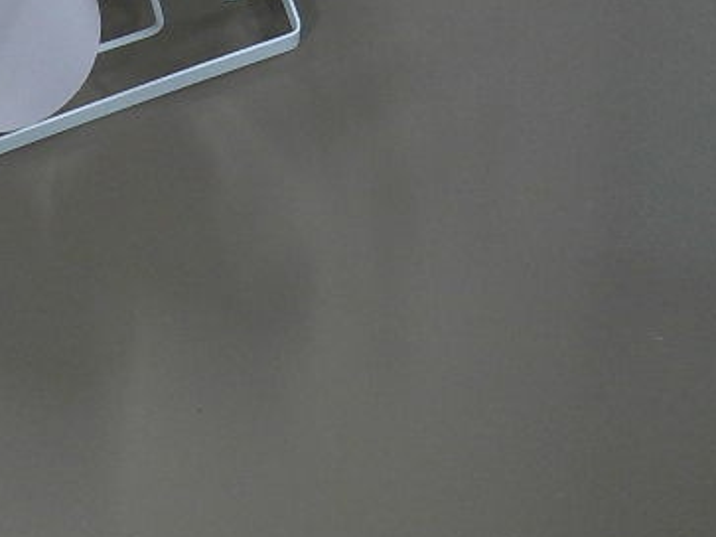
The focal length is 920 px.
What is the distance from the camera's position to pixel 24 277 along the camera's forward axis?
0.389m

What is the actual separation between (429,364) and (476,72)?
13.4 cm

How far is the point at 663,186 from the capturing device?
0.428 meters

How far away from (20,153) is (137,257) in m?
0.071

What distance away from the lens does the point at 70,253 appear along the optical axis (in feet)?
1.292

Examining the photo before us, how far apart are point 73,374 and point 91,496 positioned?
0.053 metres

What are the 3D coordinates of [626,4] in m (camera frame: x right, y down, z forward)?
(0.120, -0.118, 0.444)

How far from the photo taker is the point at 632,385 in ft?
1.341

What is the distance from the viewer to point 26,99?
304mm

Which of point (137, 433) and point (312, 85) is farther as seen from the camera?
point (312, 85)

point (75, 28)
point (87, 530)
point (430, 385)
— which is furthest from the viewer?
point (430, 385)

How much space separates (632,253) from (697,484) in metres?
0.103

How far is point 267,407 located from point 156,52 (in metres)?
0.167

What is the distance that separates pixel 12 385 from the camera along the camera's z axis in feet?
1.245

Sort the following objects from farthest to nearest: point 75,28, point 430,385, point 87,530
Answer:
1. point 430,385
2. point 87,530
3. point 75,28

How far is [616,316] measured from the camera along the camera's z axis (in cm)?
41.4

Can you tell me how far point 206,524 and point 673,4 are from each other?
31.3 cm

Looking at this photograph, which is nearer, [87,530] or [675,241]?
[87,530]

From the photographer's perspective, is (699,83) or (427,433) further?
(699,83)

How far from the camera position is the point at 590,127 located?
430 mm

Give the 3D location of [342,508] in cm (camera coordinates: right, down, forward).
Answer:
(-0.6, 10.2, 38.4)

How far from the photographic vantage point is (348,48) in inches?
16.76

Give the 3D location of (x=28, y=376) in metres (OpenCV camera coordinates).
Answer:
(-0.142, 0.046, 0.381)
